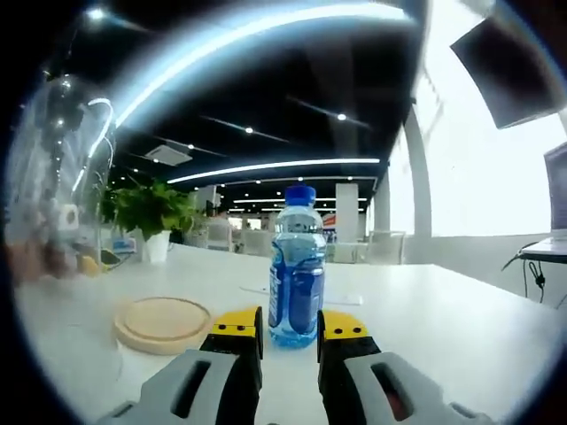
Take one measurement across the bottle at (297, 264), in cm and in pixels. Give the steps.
Actual size ≈ 6.2 cm
Opposite edges: (271, 263), (324, 266)
Size in pixels = sqrt((324 - 271)^2 + (266 - 263)^2) = 53 px
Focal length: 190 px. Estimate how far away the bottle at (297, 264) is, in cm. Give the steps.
Distance = focal length * actual size / size in pixels = 190 * 6.2 / 53 = 22.2 cm
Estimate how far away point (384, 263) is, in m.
1.92
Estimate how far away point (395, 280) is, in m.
0.55
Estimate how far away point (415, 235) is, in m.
2.16
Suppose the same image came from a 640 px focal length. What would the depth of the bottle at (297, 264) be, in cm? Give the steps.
Distance = focal length * actual size / size in pixels = 640 * 6.2 / 53 = 74.9 cm
